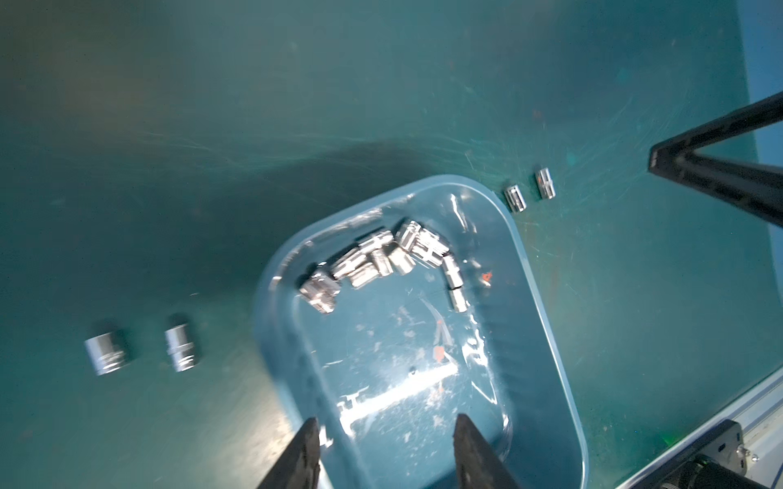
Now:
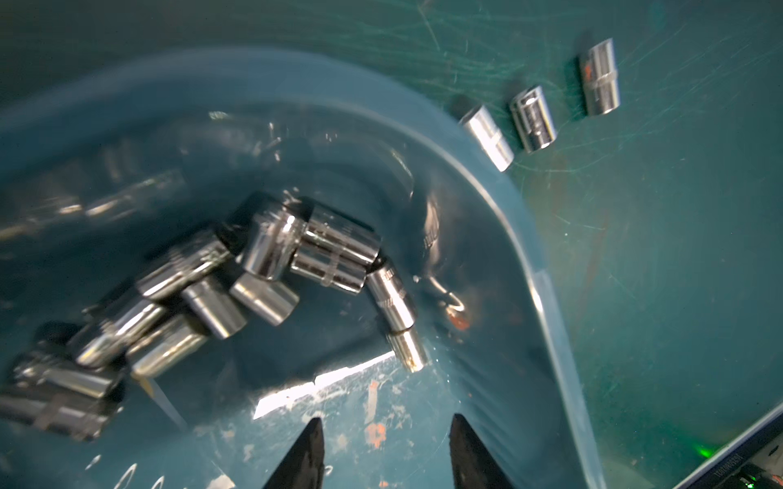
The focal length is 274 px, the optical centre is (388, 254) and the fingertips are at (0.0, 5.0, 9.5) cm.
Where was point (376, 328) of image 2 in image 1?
[443, 286]
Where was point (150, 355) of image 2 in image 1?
[359, 278]
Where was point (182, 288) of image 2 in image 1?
[373, 250]
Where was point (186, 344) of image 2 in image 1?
[372, 275]
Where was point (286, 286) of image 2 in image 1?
[410, 256]
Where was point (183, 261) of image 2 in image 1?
[377, 238]
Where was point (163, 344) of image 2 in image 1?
[363, 274]
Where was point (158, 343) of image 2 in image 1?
[361, 273]
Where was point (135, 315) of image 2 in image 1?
[356, 258]
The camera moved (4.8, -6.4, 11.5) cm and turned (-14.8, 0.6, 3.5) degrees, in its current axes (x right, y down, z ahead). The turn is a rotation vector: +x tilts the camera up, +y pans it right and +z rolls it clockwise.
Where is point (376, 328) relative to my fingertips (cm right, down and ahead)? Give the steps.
Same point in image 1: (443, 286)
Lens distortion: small
With the camera's turn undone = (443, 286) rotated by (14.8, -0.6, -3.5) degrees = (440, 212)
Shift in y = 212 − 328 = -116 px
Pixels from centre = 212 − 254 = -42 px
Depth = (focal length × move down − pixels from centre × move ahead) / shift = (274 × (-6.4) − (-42) × 11.5) / (-116) = (-1753.6 − (-483)) / (-116) = -1270.6 / (-116) = 11.0 cm
Right of the camera = (x − centre x) × depth / focal length = (376 − 388) × 11.0 / 274 = -0.5 cm
Down from the camera = (y − centre y) × depth / focal length = (328 − 254) × 11.0 / 274 = 3.0 cm
Offset = (right, down, depth) − fingertips = (-0.5, 3.0, 11.0) − (0.0, 5.0, 9.5) = (-0.5, -2.0, 1.5) cm
Would the fingertips close on that exact spot? no
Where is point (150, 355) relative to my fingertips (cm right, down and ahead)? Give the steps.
Same point in image 1: (359, 278)
Lens distortion: small
With the camera's turn undone = (359, 278) rotated by (14.8, -0.6, -3.5) degrees = (355, 209)
Shift in x = 355 − 150 = 205 px
Pixels from centre = 355 − 388 = -33 px
Depth = (focal length × move right − pixels from centre × move ahead) / shift = (274 × 4.8 − (-33) × 11.5) / 205 = (1315.2 − (-379.5)) / 205 = 1694.7 / 205 = 8.3 cm
Right of the camera ≈ -7.2 cm
Down from the camera ≈ 2.9 cm
Offset = (right, down, depth) − fingertips = (-7.2, 2.9, 8.3) − (0.0, 5.0, 9.5) = (-7.2, -2.1, -1.2) cm
Would the fingertips close on that exact spot? no
